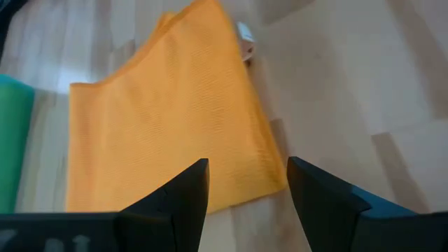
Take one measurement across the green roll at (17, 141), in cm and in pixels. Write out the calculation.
Real span ≈ 16.5 cm
Opposite edges: (17, 80), (17, 192)
Span in pixels = 192 − 80 = 112 px
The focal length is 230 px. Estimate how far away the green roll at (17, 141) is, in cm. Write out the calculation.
Depth = focal length × real span / span in pixels = 230 × 16.5 / 112 = 33.9 cm
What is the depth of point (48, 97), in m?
0.33
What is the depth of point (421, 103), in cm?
11.1
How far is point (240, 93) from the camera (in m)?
0.15
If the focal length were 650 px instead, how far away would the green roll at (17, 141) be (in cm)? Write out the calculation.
Depth = focal length × real span / span in pixels = 650 × 16.5 / 112 = 95.8 cm
